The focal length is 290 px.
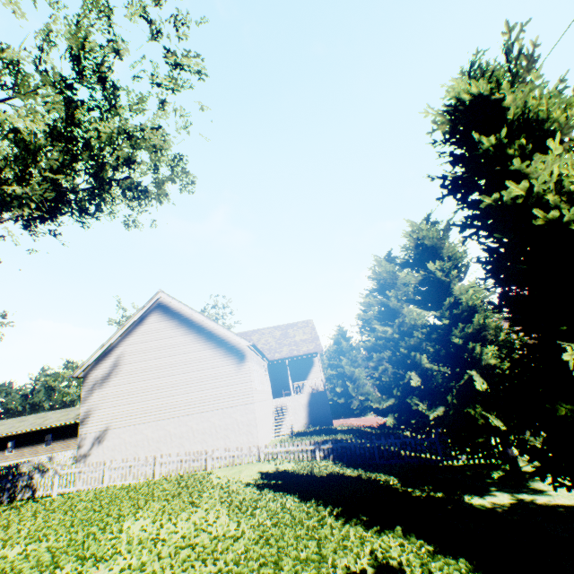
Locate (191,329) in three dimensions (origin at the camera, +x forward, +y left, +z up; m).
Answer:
(18.27, 6.08, -2.71)

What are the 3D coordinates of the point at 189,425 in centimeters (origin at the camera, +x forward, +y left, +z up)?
(1631, 553, -788)

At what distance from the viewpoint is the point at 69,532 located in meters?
8.30

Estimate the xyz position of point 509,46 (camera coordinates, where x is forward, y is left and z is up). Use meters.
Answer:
(7.30, -5.67, 6.13)

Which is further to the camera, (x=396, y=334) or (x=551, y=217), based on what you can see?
(x=396, y=334)

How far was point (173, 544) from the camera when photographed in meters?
6.64

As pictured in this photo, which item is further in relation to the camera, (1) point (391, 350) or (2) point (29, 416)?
(2) point (29, 416)

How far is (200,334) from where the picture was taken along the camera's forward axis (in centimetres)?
1814

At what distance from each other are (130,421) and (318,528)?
13.8 metres

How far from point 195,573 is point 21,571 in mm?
4250

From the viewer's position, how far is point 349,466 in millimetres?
12617

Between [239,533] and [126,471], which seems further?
[126,471]

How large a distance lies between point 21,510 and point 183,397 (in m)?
7.55

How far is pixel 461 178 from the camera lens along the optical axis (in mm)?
7641

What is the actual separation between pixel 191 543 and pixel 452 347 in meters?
10.2

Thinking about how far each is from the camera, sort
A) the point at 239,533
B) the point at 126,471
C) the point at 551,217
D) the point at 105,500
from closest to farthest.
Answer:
the point at 551,217 < the point at 239,533 < the point at 105,500 < the point at 126,471

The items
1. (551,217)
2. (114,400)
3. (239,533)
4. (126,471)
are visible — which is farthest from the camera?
(114,400)

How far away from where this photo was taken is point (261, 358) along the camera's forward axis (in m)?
23.4

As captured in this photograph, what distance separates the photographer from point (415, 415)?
14617 mm

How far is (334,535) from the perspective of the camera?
6648 millimetres

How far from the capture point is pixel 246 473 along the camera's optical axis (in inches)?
481

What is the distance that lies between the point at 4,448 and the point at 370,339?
49499 millimetres

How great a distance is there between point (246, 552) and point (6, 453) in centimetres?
5023
